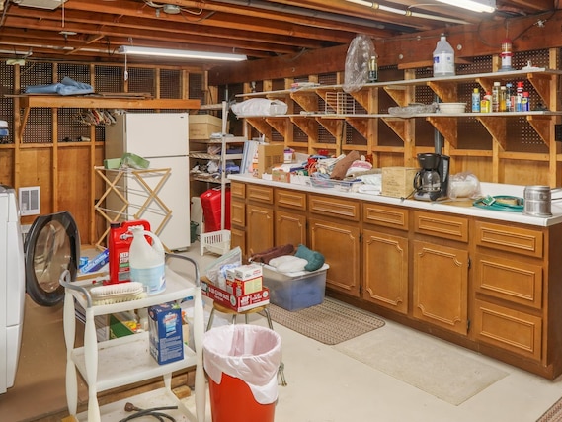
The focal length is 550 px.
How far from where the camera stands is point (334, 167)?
15.5 feet

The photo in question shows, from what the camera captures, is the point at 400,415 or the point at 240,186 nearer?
the point at 400,415

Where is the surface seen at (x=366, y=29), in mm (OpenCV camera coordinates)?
(737, -1560, 4717)

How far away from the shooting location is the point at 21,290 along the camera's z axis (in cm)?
278

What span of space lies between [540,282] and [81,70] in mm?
5493

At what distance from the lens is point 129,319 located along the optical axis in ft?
10.4

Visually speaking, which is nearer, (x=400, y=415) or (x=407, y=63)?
(x=400, y=415)

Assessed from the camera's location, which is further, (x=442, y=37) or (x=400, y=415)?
(x=442, y=37)

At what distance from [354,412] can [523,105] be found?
7.53ft

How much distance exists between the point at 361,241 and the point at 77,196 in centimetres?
388

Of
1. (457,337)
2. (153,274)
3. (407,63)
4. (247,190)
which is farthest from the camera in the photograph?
(247,190)

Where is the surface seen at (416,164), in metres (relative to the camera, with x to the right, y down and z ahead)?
(1.16, -0.40, 4.72)

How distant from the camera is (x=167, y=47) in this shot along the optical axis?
5.52m

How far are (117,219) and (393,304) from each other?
330cm

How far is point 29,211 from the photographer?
245 inches

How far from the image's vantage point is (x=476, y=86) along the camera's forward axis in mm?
4247

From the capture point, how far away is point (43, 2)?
3.23 meters

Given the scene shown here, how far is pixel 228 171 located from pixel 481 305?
11.9ft

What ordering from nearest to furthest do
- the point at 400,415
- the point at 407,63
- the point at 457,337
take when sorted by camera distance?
the point at 400,415 < the point at 457,337 < the point at 407,63

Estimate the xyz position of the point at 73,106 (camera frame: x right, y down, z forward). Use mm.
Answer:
(-2275, -1148, 6001)

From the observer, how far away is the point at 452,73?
13.4 feet

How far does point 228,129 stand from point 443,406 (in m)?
4.88

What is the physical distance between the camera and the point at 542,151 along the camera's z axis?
3.92m
